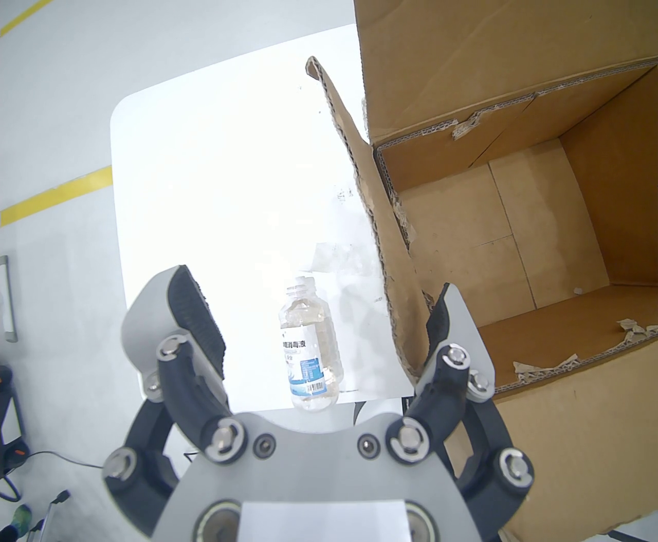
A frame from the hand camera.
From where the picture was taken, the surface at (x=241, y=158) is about 39 centimetres away.
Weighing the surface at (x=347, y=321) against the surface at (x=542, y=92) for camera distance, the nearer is the surface at (x=542, y=92).
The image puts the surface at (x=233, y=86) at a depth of 40 centimetres.
